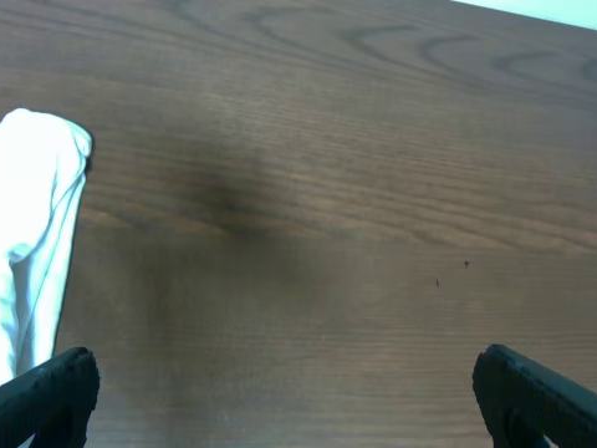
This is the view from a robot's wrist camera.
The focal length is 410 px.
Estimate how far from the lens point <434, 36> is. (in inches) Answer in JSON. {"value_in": 19.5}
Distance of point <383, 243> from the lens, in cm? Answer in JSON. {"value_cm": 35.8}
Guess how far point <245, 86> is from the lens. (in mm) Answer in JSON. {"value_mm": 392}
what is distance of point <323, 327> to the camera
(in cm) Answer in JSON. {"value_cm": 31.3}
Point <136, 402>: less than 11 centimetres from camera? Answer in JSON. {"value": false}
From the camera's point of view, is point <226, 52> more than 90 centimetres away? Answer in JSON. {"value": false}
